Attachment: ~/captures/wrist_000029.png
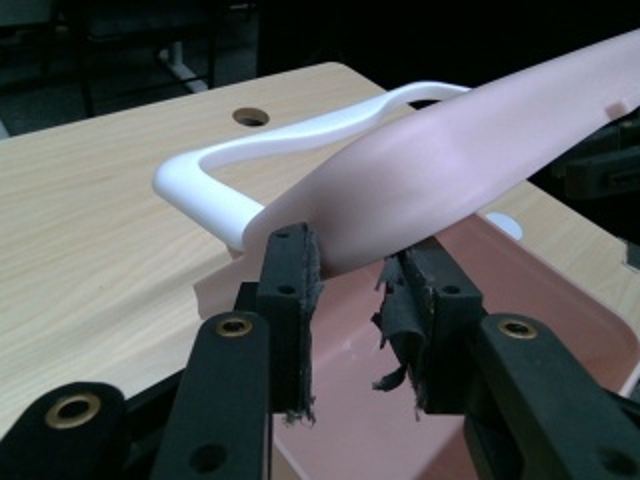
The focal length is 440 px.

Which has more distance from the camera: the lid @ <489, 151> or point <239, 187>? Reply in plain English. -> Point <239, 187> is deeper.
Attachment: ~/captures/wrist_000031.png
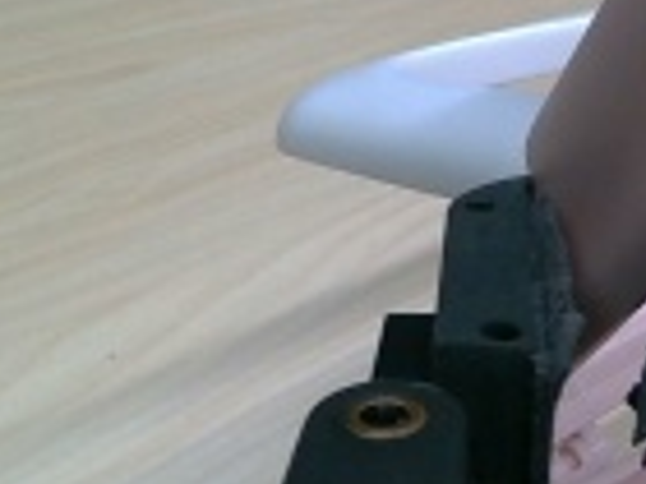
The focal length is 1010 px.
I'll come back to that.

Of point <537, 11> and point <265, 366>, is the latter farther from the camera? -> No.
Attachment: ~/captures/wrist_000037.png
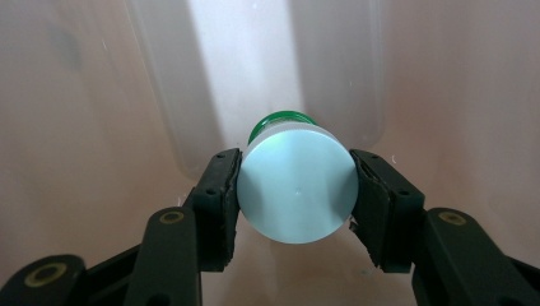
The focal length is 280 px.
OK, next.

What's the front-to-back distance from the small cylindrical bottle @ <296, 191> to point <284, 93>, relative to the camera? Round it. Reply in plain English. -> Estimated 8 cm.
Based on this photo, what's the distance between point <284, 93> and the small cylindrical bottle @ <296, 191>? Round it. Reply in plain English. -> approx 10 cm
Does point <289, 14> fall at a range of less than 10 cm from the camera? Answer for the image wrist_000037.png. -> No.
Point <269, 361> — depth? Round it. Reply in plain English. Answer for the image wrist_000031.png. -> Around 35 cm.
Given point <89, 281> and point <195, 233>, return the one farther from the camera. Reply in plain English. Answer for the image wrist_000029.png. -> Point <195, 233> is more distant.
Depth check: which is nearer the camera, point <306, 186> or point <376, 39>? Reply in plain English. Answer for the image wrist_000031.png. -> point <306, 186>
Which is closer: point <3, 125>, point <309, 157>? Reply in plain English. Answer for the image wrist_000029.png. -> Point <309, 157>.
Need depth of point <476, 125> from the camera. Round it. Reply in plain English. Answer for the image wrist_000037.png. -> 19 cm, roughly.
